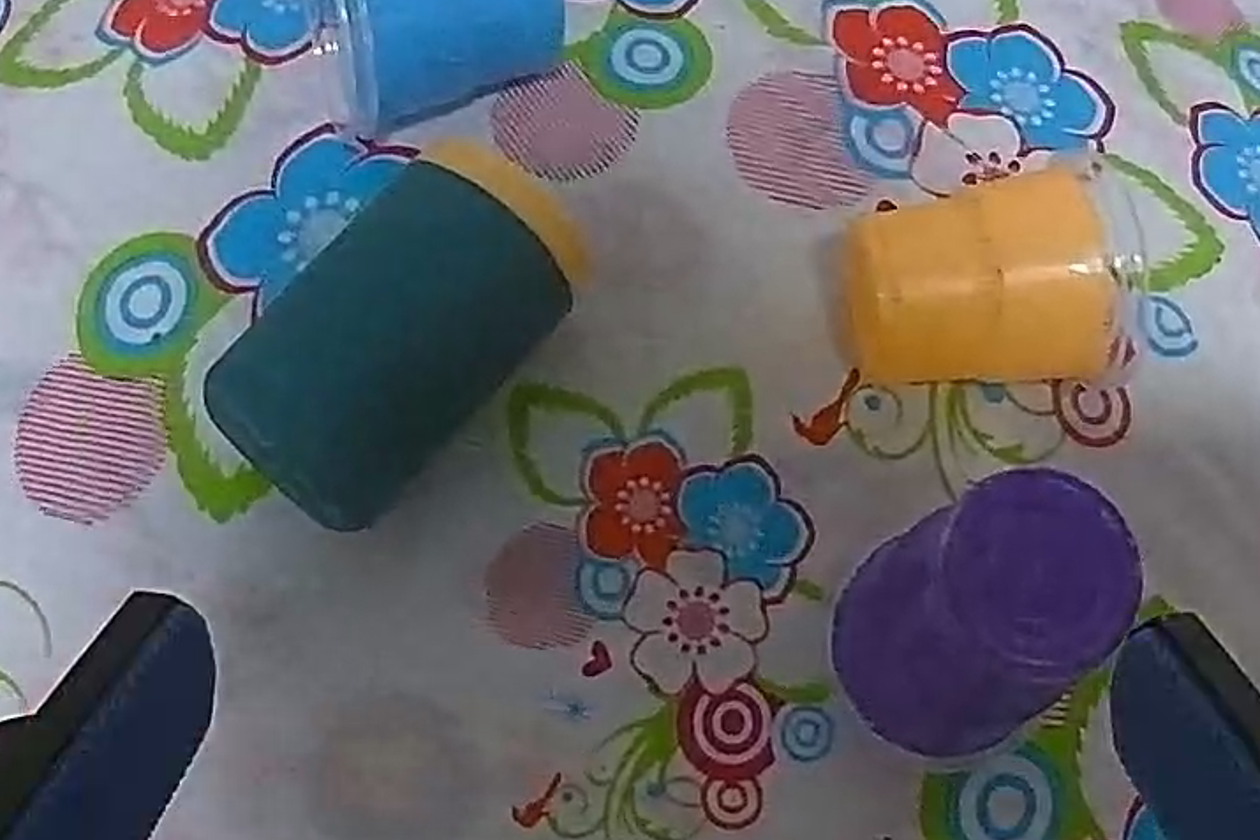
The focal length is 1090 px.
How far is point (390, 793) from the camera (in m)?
0.27
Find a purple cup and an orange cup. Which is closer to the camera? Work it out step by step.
Purple cup: at (982, 617), depth ≈ 22.7 cm
Orange cup: at (982, 286), depth ≈ 30.3 cm
Depths: 22.7 < 30.3
Closer: purple cup
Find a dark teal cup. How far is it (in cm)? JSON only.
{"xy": [383, 370], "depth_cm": 28.1}
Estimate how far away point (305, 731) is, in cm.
27.6
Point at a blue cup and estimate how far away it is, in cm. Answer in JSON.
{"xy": [448, 27], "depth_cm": 34.6}
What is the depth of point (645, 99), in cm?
40.0
